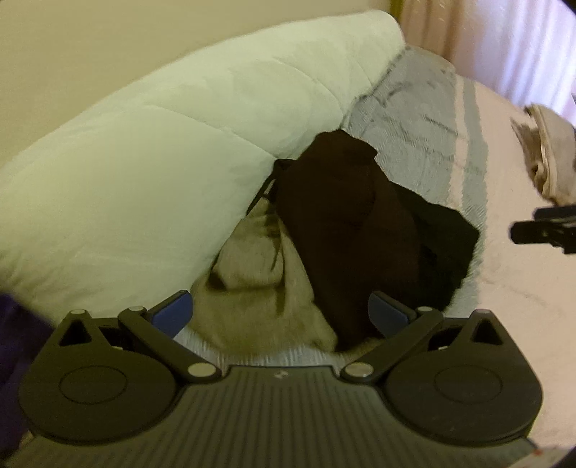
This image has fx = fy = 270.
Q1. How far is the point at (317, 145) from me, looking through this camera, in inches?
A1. 15.2 inches

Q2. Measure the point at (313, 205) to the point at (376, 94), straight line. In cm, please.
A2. 47.1 centimeters

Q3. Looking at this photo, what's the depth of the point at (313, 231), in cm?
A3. 34.2 centimeters

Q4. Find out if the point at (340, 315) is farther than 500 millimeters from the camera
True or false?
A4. false

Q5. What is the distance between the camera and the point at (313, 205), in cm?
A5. 35.4 centimeters

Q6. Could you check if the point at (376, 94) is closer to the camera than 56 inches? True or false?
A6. true

